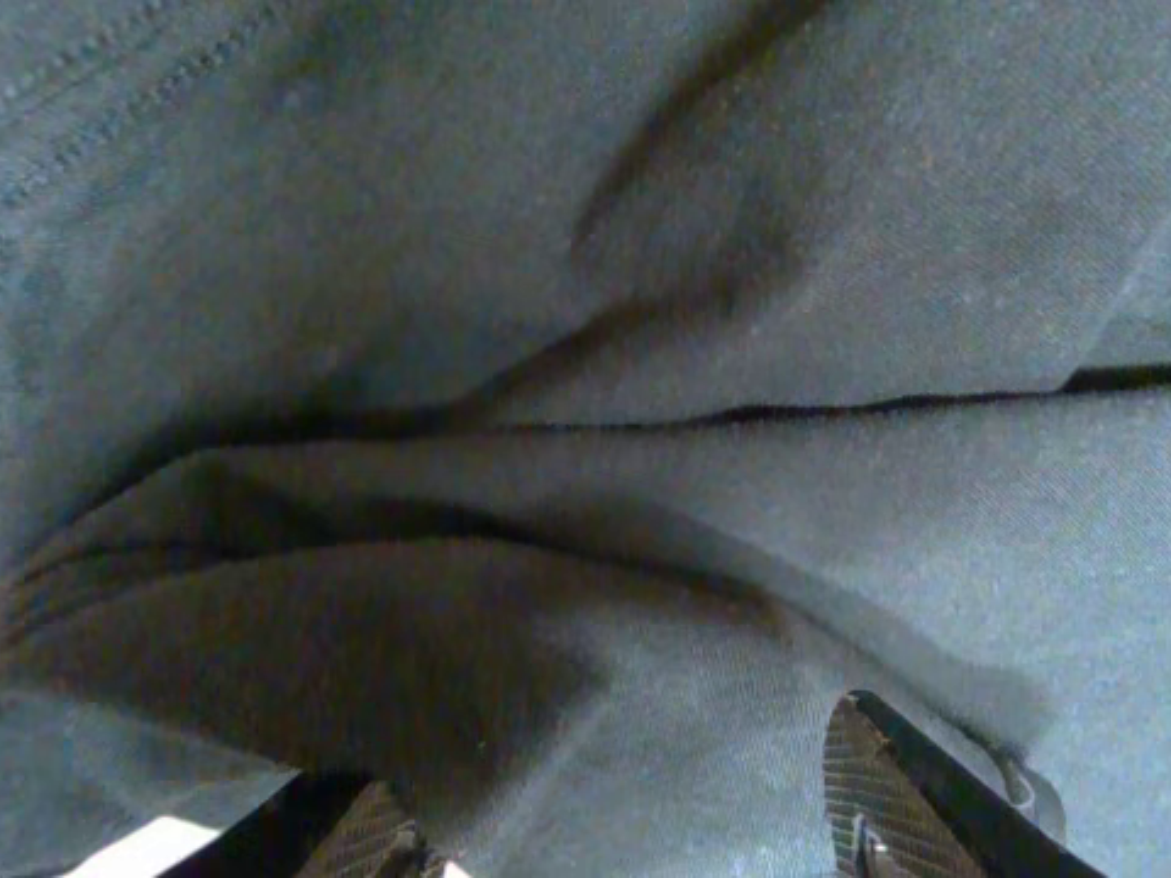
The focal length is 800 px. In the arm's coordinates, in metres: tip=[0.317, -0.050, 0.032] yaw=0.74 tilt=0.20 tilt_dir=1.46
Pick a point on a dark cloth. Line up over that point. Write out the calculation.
Dark cloth: pixel (596, 376)
Spot straight below the gripper: (633, 671)
Offset right in the picture ≈ -0.002 m
Offset up in the picture ≈ 0.036 m
Picture right, in the arm's axes = (cos(yaw), sin(yaw)) = (cos(0.74), sin(0.74)) = (0.738, 0.674)
Picture up, in the arm's axes = (-sin(yaw), cos(yaw)) = (-0.674, 0.738)
Move = offset right · picture right + offset up · picture up = -0.002 · (0.738, 0.674) + 0.036 · (-0.674, 0.738) = (-0.026, 0.025) m
Goal = tip + move = (0.317, -0.050) + (-0.026, 0.025) = (0.291, -0.025) m
Length of the move = √((-0.026)² + 0.025²) = 0.036 m
Lined up to begin with (within 0.02 m)? 0.036 ≥ 0.02, so no
